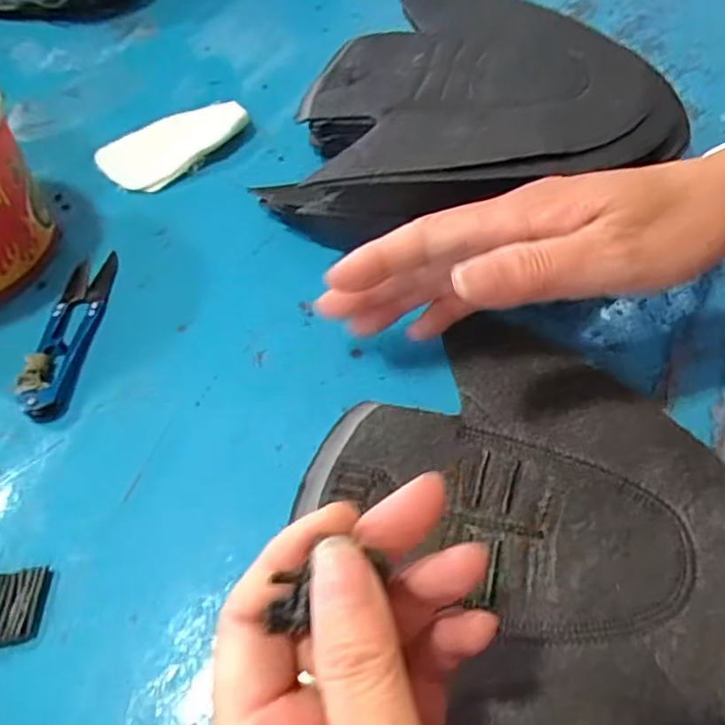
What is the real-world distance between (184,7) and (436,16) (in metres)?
0.269

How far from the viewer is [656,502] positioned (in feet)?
0.788

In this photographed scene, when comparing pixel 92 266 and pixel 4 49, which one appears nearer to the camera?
pixel 92 266

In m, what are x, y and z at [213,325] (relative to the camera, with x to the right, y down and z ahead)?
(-0.075, -0.019, 0.323)

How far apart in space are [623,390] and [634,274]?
0.071m

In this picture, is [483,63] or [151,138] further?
[151,138]

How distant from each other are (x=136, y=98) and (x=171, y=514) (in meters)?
0.331

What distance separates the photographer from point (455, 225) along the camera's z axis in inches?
9.29

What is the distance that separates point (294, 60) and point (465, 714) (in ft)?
1.457

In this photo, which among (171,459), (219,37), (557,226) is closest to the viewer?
(557,226)

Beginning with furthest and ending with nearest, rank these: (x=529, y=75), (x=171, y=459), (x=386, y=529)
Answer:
(x=529, y=75)
(x=171, y=459)
(x=386, y=529)

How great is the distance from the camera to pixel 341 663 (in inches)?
5.63

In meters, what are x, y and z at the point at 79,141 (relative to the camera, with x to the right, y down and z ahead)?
(-0.192, -0.150, 0.436)

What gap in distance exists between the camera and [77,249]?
1.201 ft

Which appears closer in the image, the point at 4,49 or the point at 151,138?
the point at 151,138

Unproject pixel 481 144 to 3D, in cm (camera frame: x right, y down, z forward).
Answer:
(5.3, -9.7, 27.9)

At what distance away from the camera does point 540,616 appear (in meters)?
0.221

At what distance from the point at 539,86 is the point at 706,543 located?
0.223 m

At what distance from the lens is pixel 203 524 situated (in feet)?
0.848

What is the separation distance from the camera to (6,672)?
23.1 cm

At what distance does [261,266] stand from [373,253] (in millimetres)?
117

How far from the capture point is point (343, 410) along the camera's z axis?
283 mm

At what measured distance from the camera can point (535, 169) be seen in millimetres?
272
